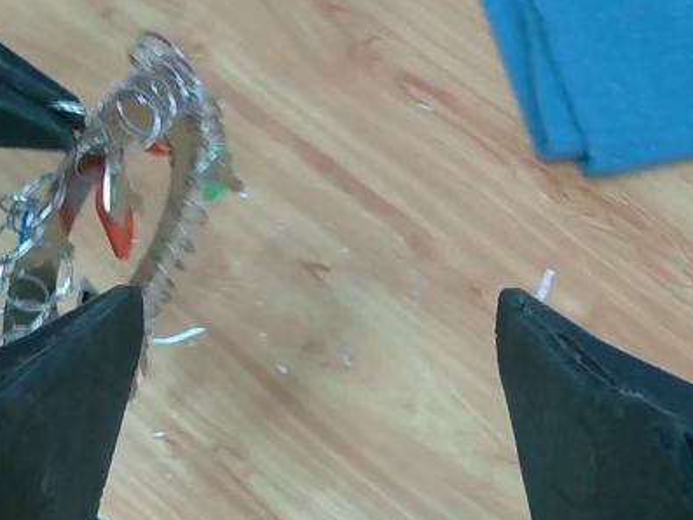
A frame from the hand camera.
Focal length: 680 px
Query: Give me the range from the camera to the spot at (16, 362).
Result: Approximately 10.0 cm.
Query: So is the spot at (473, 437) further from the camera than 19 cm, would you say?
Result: Yes.
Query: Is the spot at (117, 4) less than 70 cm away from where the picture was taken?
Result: Yes.
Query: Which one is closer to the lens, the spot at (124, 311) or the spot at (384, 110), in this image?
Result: The spot at (124, 311).
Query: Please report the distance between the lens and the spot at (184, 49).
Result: Approximately 50.6 cm.
